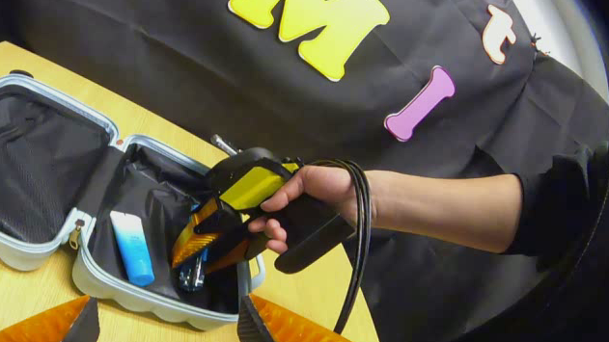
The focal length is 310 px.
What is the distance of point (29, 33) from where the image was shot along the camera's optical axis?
416 millimetres

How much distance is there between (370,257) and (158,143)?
924 millimetres

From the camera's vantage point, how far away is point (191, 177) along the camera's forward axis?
50.4 centimetres

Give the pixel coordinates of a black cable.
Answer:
(360, 249)

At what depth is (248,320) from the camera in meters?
0.124

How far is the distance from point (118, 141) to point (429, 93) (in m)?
0.856

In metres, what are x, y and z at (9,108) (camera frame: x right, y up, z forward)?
(-0.402, 0.112, 0.278)

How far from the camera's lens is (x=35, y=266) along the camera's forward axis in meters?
0.204

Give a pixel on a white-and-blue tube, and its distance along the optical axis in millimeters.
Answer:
(133,247), 311 millimeters

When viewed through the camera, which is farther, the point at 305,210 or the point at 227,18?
the point at 227,18

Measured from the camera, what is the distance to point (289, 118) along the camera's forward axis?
31.34 inches

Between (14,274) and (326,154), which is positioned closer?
(14,274)

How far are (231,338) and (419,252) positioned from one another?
0.934 meters

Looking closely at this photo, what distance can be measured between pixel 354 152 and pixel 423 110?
10.74 inches

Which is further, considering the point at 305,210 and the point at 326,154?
the point at 326,154

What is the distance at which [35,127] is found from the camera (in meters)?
0.304

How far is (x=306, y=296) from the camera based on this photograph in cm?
58.2

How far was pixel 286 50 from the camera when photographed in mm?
677

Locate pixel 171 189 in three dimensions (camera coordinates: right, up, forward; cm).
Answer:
(-22.2, -3.6, 48.2)
